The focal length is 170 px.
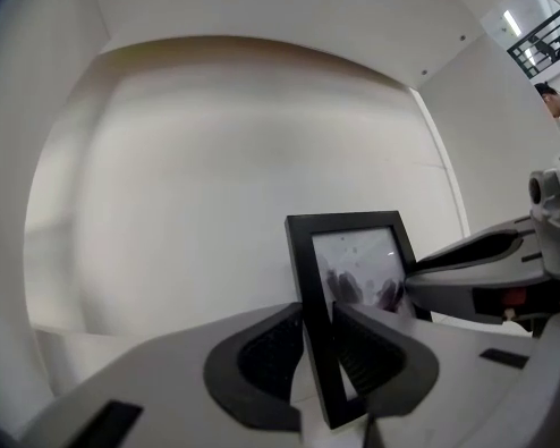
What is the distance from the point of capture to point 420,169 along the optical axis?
0.258 metres

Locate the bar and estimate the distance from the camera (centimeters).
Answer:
(315, 306), 11.4 centimeters

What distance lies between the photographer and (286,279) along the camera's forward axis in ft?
0.633

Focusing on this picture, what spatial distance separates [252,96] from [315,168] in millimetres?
164

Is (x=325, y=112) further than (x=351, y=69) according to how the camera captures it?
No

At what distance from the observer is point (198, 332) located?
7.2 centimetres

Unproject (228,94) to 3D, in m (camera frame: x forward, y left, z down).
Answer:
(0.241, 0.092, -0.208)

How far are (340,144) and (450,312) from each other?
0.256 metres

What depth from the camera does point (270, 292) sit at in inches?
7.43

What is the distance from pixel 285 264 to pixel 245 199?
92mm

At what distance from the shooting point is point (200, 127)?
225mm

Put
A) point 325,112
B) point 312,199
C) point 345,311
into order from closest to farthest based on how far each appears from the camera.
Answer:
point 345,311
point 312,199
point 325,112

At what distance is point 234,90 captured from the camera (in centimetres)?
24.5

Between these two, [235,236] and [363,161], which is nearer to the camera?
[235,236]

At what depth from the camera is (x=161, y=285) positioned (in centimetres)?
17.9

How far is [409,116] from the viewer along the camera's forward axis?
28.9 cm

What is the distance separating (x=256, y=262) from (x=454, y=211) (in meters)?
0.403

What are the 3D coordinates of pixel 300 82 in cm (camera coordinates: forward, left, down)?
(26.4, -2.8, -26.6)
